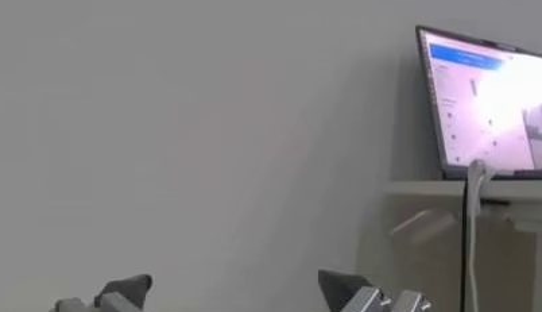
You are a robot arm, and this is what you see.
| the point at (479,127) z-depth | 27 inches. |
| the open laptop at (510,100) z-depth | 29 inches. |
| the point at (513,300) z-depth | 25 inches. |
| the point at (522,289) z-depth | 25 inches. |
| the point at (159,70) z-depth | 23 inches. |
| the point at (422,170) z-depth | 29 inches. |
